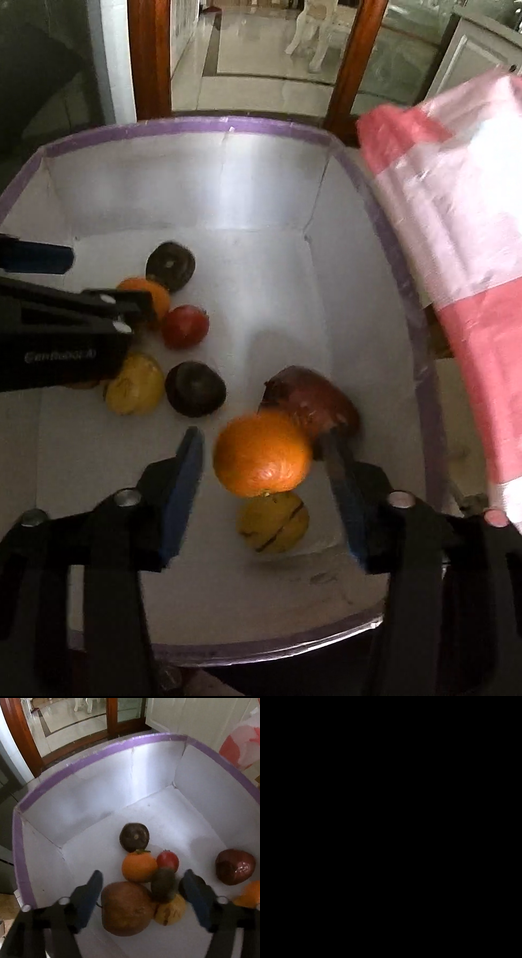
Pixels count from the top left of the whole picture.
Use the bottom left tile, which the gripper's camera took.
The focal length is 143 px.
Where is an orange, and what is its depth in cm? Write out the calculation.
Location: (138, 867)
Endpoints: (121, 867), (158, 867)
Size in pixels = 158 − 121 = 37 px
Actual size ≈ 4.3 cm
Distance from the camera = focal length × actual size / size in pixels = 143 × 4.3 / 37 = 16.6 cm
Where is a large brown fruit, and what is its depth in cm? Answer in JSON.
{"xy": [127, 910], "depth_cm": 12.2}
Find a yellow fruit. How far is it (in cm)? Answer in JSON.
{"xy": [171, 910], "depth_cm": 14.2}
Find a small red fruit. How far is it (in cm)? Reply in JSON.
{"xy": [167, 861], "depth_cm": 17.3}
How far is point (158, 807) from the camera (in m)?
0.231
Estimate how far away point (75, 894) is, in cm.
8.0
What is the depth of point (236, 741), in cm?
11.3
